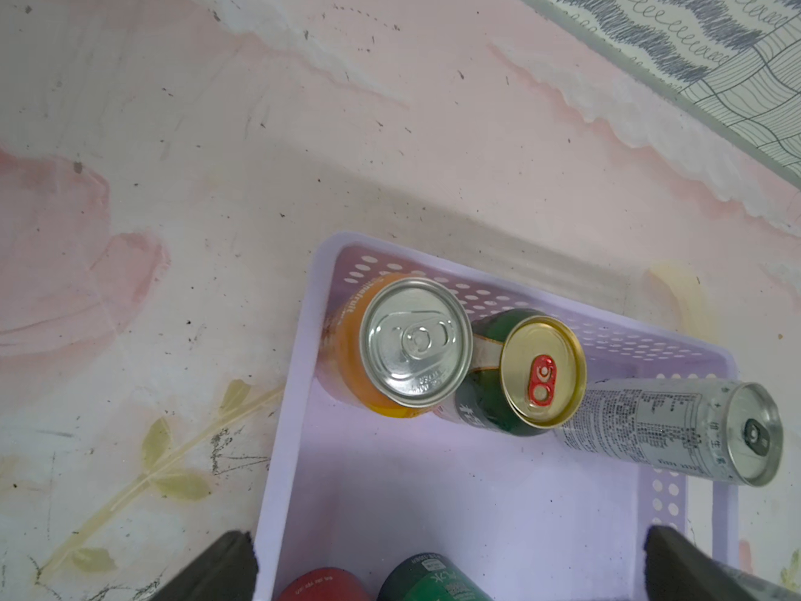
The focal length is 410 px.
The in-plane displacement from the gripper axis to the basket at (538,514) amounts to 7.4 cm to the right and 19.4 cm down.
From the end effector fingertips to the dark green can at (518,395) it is 11.8 cm.
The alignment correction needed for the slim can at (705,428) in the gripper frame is 14.5 cm to the right and 6.6 cm down.
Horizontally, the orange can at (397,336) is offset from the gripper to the left.
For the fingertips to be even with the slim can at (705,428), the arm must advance 11.8 cm.
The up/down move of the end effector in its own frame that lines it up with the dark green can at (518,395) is 3.6 cm down.
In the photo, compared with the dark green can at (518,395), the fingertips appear lower.
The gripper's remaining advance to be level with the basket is 16.9 cm.
